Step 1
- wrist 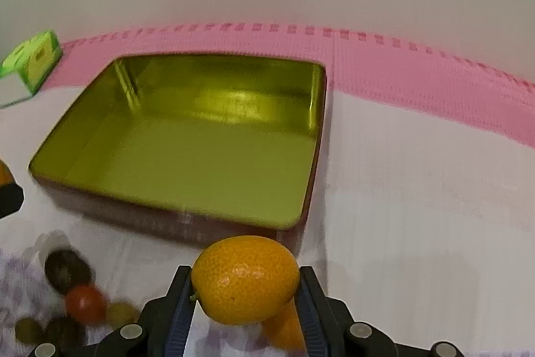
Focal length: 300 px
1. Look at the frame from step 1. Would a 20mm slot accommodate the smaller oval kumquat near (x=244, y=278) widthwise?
nope
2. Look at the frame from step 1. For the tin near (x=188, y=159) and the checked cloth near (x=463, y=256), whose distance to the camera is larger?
the tin
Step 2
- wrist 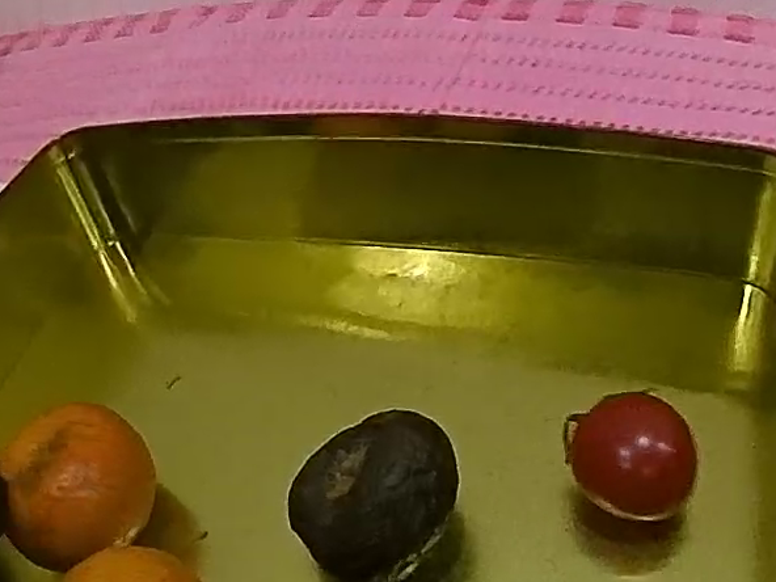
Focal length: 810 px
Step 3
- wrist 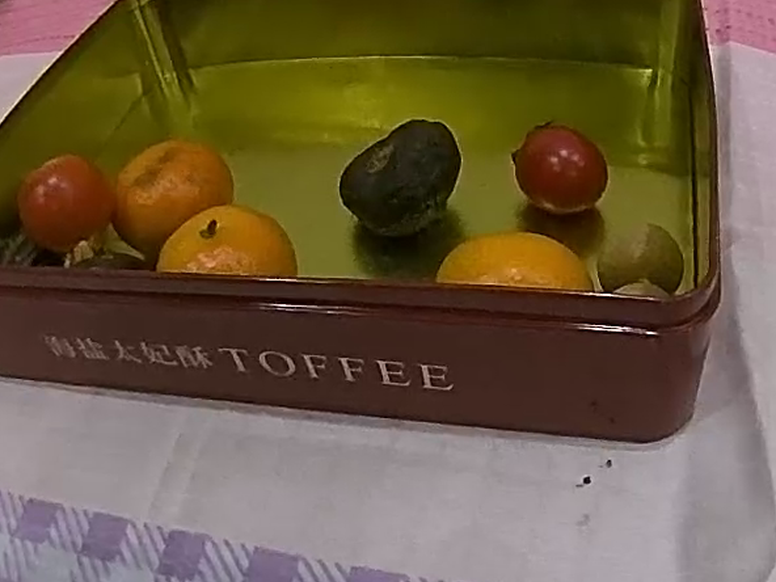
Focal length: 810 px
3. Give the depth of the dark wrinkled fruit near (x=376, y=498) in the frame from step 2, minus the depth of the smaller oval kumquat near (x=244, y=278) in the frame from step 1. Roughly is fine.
62mm
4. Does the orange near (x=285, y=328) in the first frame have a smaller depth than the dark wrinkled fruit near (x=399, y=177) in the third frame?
yep
